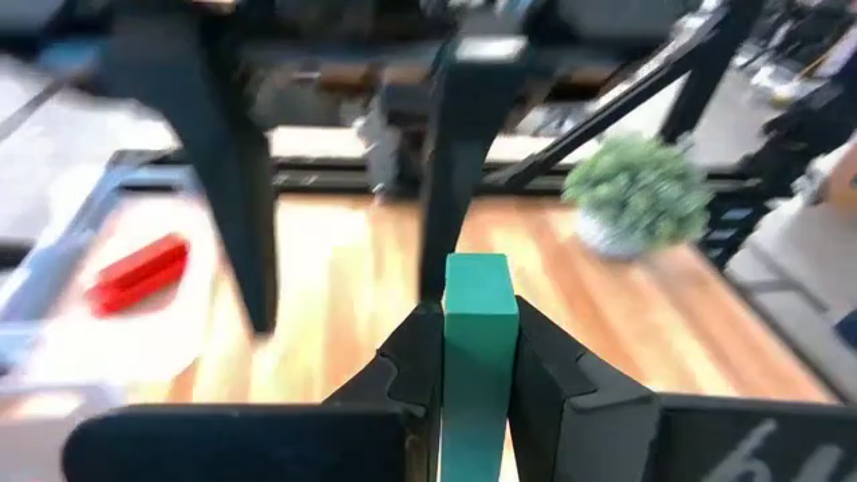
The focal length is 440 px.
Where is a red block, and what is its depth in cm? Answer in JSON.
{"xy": [134, 273], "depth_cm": 38.7}
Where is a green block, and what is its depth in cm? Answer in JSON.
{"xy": [478, 319], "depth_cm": 8.2}
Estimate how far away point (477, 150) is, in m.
0.14
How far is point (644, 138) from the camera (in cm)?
49.7
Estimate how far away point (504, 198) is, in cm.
61.6
